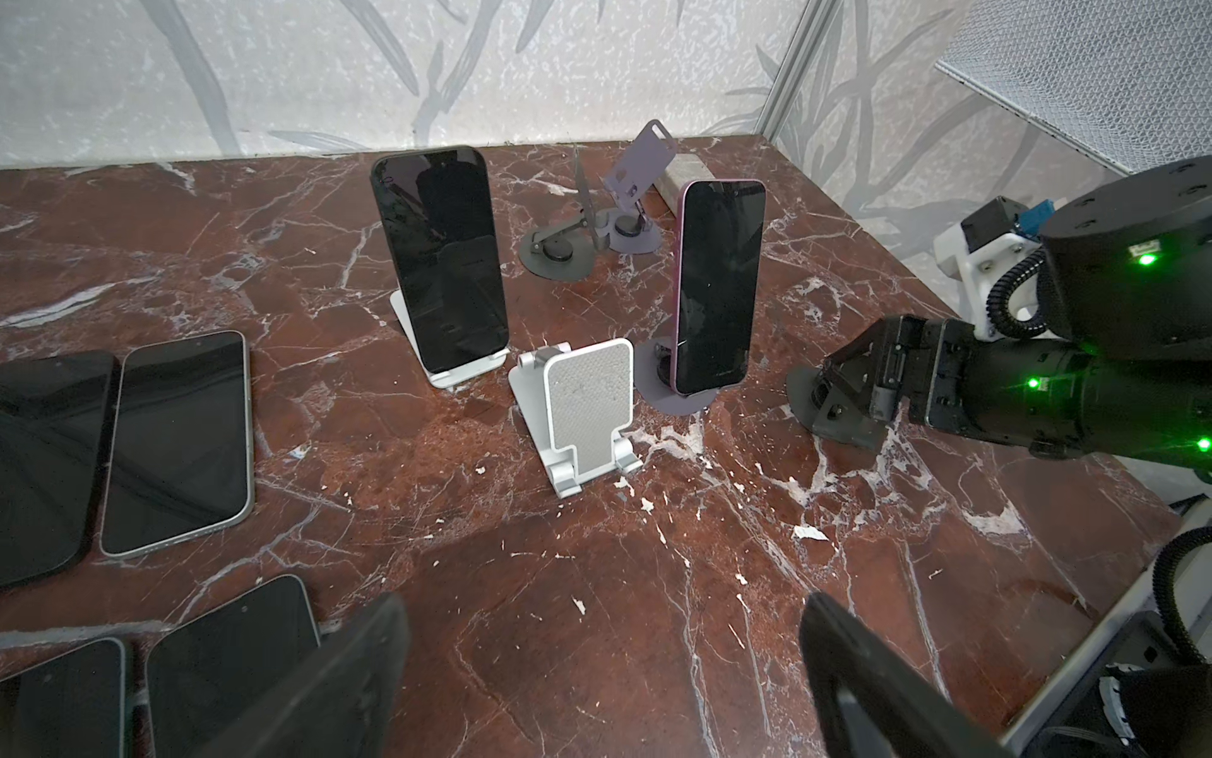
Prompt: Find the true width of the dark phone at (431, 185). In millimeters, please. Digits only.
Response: 70

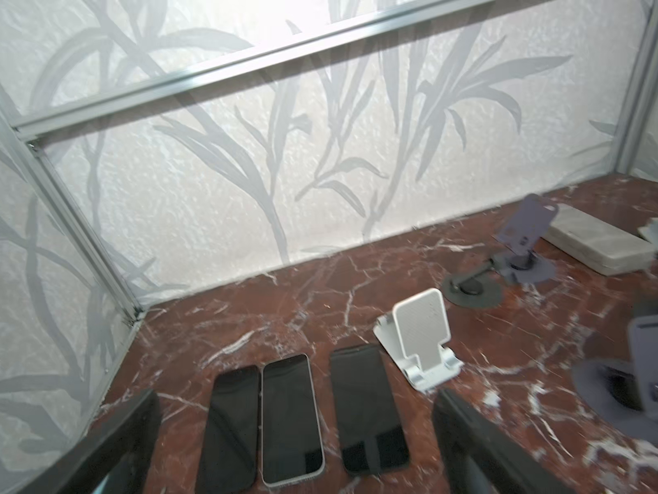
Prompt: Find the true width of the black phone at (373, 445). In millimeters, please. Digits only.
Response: 71

